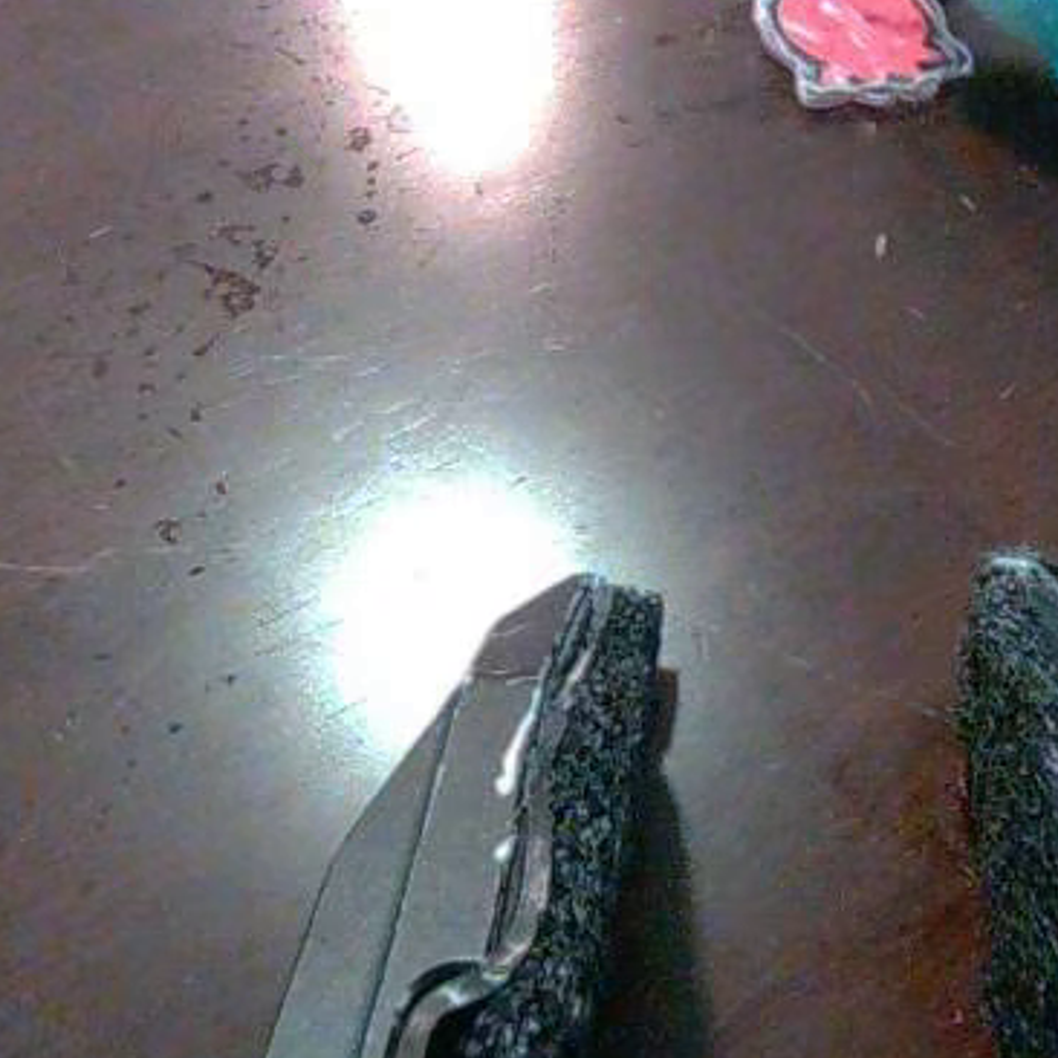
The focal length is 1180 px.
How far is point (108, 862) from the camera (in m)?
0.105
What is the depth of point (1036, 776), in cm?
8.6
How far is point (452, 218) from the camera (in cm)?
15.4
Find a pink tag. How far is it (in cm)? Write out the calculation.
Position in the image: (862, 36)
Edge pixels: (762, 37), (950, 29)
Apparent size = √((950 − 762)² + (37 − 29)²) = 188 px
Actual size ≈ 2.9 cm
Distance from the camera = focal length × actual size / apparent size = 1180 × 2.9 / 188 = 18.2 cm
